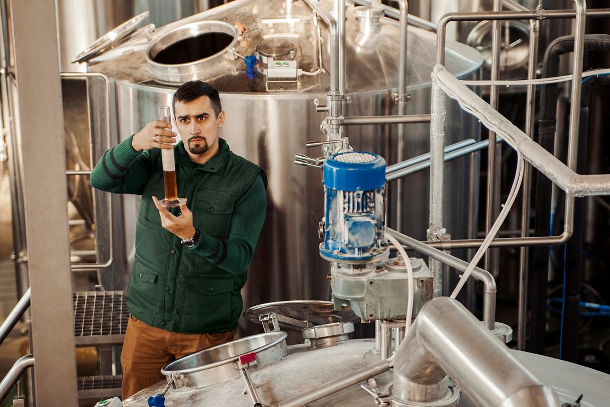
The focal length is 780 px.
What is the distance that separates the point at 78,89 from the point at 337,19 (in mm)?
2178

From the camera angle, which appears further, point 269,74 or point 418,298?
point 269,74

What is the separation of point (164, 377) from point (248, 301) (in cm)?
79

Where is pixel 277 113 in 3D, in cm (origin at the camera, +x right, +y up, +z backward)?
(-12, 39, -342)

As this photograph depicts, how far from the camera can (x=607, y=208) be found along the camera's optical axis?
262 inches

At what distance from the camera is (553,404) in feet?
3.24

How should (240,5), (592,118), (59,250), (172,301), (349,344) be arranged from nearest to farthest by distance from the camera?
(59,250) < (349,344) < (172,301) < (240,5) < (592,118)

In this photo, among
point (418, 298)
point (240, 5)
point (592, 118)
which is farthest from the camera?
point (592, 118)

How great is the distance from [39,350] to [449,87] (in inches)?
48.8

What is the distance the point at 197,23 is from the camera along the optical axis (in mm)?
3970

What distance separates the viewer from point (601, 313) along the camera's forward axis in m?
5.18

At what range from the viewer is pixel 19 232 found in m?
5.08

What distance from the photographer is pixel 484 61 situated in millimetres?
4354

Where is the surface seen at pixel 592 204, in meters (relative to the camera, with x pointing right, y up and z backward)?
(2.20, -0.01, -5.91)

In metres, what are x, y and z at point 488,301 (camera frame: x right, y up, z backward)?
(0.44, -0.23, -1.85)

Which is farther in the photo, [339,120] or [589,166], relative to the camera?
[589,166]

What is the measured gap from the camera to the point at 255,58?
3.58 meters

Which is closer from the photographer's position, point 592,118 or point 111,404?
point 111,404

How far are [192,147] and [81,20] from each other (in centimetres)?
247

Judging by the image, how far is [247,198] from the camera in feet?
9.22

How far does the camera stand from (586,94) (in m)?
3.70

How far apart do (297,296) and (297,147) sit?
69 centimetres

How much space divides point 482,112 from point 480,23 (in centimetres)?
363
